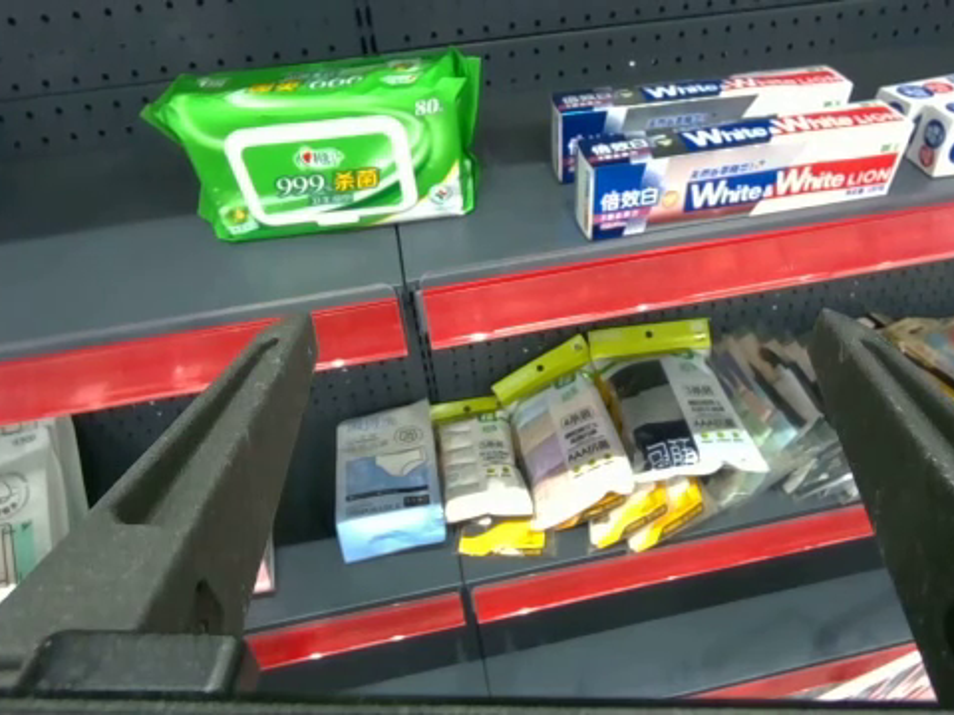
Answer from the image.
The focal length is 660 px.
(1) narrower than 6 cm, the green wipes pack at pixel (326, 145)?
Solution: No
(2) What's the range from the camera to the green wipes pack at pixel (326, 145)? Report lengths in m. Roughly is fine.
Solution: Approx. 0.42 m
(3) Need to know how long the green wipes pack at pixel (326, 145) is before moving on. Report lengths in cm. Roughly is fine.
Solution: Approx. 18 cm
